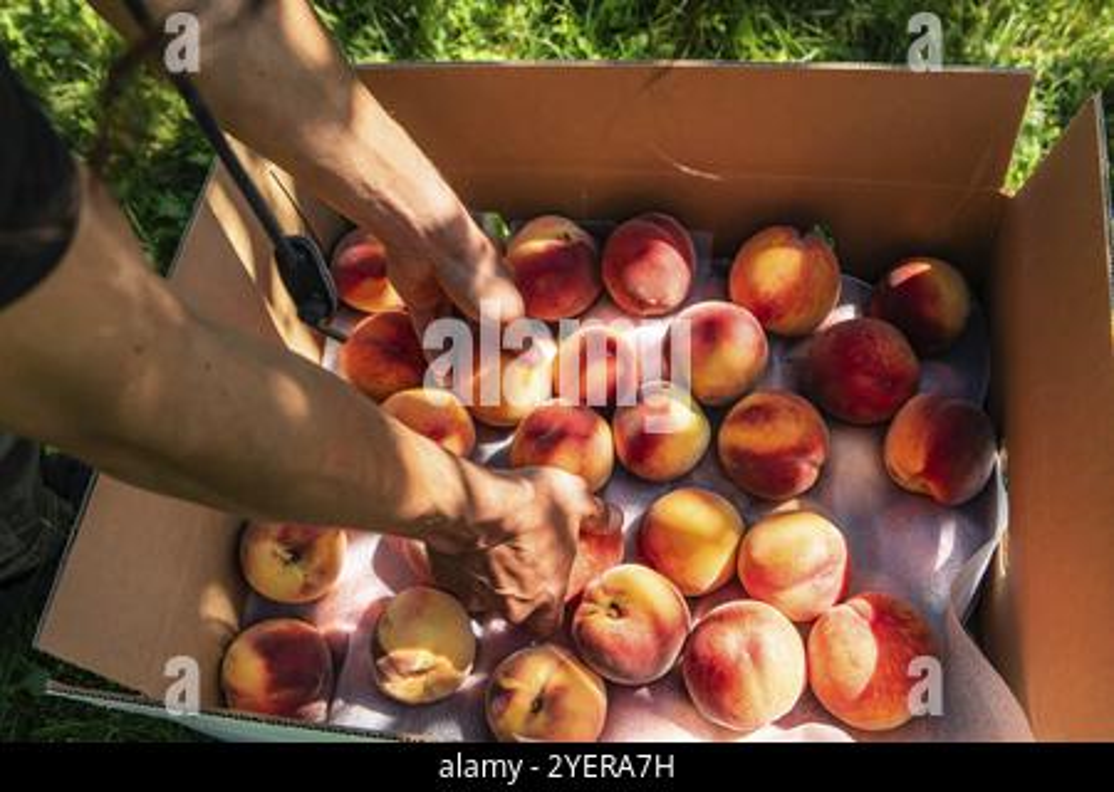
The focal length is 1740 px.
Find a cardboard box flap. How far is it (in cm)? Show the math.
Pixel: (714, 122)
Edges: (377, 97), (1016, 127)
Size in the image = sqrt((1016 - 377)^2 + (127 - 97)^2) = 640 px
Physical size ≈ 39.9 cm
Depth = focal length * physical size / size in the image = 1740 * 39.9 / 640 = 108.5 cm
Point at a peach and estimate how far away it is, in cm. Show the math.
Pixel: (867, 659)
Edges: (855, 726), (882, 595)
Size in the image = sqrt((882 - 855)^2 + (726 - 595)^2) = 134 px
Physical size ≈ 7.7 cm
Depth = focal length * physical size / size in the image = 1740 * 7.7 / 134 = 100.0 cm
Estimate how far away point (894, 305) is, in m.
1.120
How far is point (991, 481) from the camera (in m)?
1.064
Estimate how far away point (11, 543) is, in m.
1.088
